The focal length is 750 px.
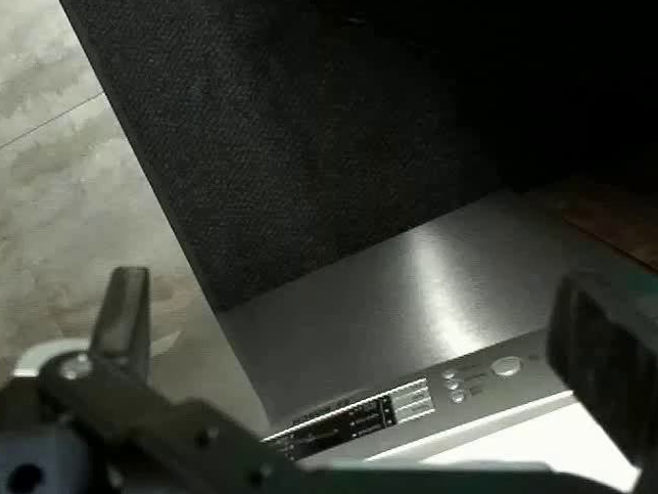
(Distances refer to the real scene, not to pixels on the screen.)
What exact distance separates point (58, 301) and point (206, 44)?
555 millimetres

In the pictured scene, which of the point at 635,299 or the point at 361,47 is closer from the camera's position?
the point at 635,299

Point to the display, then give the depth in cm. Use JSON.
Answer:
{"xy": [341, 428], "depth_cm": 61.0}

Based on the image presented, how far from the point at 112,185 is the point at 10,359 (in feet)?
1.350

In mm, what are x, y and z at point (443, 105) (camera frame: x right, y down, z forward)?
(186, -236, 1289)

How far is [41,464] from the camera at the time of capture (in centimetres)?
10.9

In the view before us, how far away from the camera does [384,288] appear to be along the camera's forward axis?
0.990 meters

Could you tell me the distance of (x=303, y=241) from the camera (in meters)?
1.332

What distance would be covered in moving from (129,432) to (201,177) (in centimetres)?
124.9

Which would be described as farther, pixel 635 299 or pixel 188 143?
pixel 188 143

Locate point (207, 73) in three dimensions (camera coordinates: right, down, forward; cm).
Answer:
(-21.1, -30.4, 128.5)

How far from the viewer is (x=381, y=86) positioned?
1.285 metres

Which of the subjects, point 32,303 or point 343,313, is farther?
point 32,303

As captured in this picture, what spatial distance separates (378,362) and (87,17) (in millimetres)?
876

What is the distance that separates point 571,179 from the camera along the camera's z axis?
1.187 m

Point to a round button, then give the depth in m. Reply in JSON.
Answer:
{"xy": [506, 367], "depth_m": 0.600}

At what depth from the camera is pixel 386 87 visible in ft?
4.214

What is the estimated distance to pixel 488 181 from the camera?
1.310m

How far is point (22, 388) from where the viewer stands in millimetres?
112
